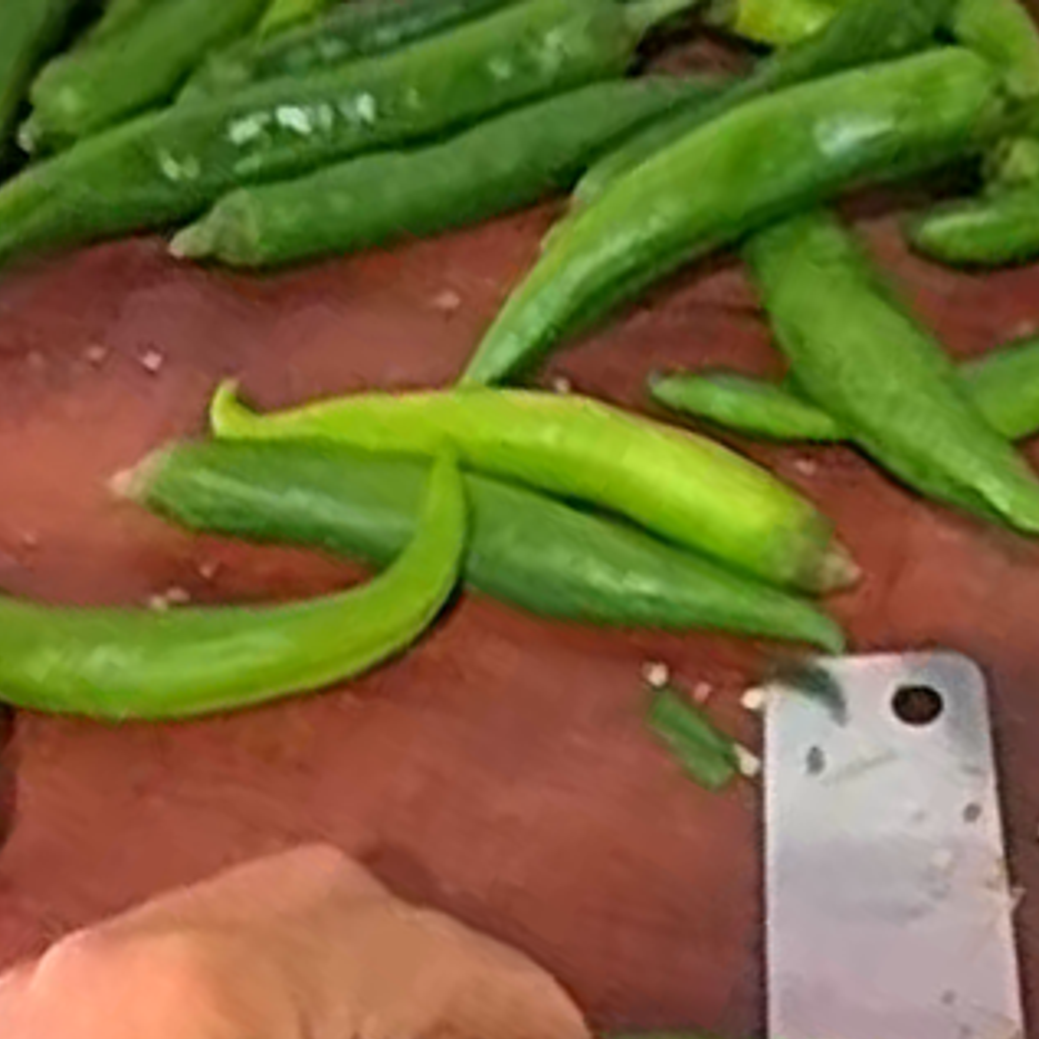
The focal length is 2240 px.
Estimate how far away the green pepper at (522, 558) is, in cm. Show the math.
Edge pixels: (142, 457), (843, 631)
Actual size ~ 14.2 cm
Size in the image = sqrt((843 - 142)**2 + (631 - 457)**2) = 722 px
Distance from the camera = focal length * actual size / size in the image = 2240 * 14.2 / 722 = 44.1 cm
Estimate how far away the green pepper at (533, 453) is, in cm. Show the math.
Edge pixels: (211, 392), (856, 563)
Actual size ~ 13.3 cm
Size in the image = sqrt((856 - 211)**2 + (563 - 392)**2) = 667 px
Distance from the camera = focal length * actual size / size in the image = 2240 * 13.3 / 667 = 44.7 cm
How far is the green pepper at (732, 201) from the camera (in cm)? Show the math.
Edge pixels: (465, 368), (1006, 100)
Actual size ~ 12.4 cm
Size in the image = sqrt((1006 - 465)**2 + (368 - 100)**2) = 604 px
Distance from the camera = focal length * actual size / size in the image = 2240 * 12.4 / 604 = 46.0 cm
